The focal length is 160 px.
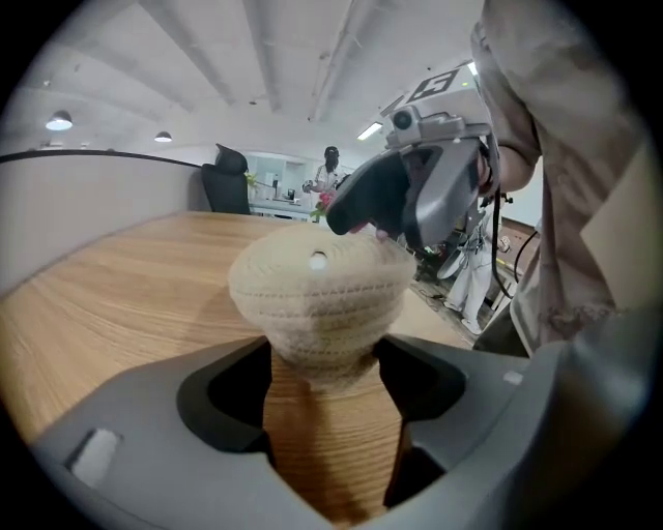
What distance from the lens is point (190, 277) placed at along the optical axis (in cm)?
18.2

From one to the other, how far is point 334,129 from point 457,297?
18.962 feet

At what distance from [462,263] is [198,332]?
2.27 metres

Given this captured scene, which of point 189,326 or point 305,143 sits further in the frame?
point 305,143

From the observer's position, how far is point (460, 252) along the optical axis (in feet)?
5.15

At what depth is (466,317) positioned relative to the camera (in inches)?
56.43

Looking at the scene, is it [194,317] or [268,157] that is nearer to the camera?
[194,317]

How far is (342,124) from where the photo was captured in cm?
403.0

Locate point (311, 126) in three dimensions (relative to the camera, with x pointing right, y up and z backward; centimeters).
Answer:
(-53.1, 447.7, -415.6)

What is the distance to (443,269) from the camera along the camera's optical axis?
5.597 feet

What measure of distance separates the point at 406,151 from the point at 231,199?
44.13 inches

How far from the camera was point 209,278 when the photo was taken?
19.1cm

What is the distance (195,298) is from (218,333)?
0.219 feet

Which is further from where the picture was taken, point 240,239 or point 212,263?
point 240,239

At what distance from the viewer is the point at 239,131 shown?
12.465 feet

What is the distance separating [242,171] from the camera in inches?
39.14

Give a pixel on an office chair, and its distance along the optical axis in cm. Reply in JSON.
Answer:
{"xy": [224, 175], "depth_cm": 82.7}

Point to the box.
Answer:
[317, 310]

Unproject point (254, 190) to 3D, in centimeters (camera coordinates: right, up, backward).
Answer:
(-81.3, 80.3, -155.8)
